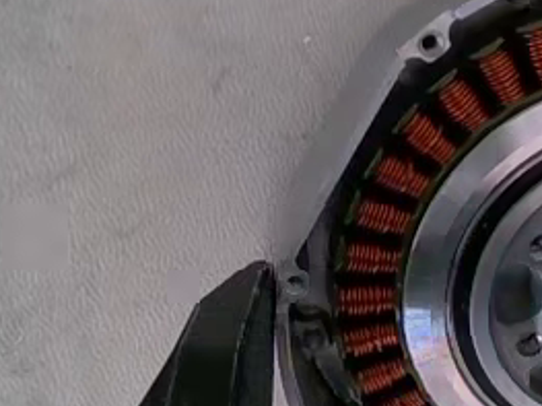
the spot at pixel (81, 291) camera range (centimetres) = 12
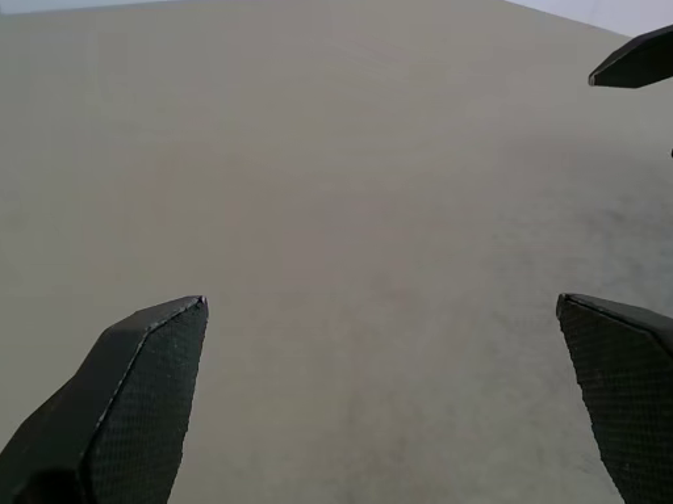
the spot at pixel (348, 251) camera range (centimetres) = 26
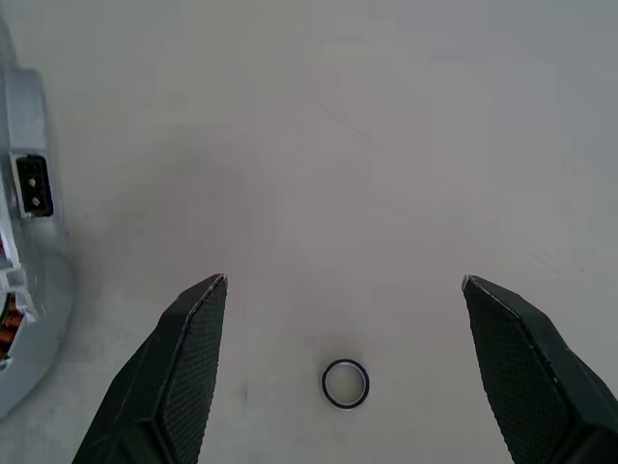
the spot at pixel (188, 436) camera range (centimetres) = 7
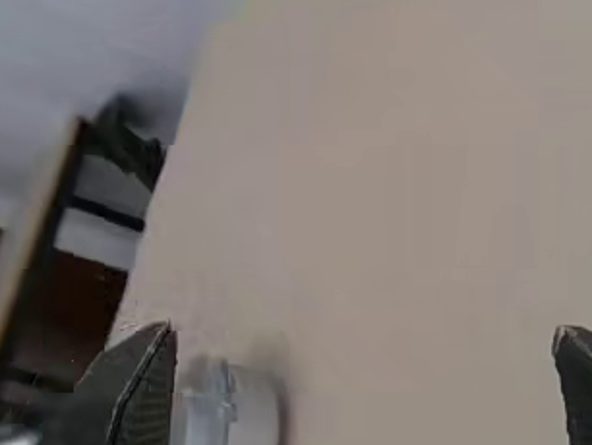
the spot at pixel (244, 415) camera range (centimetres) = 32
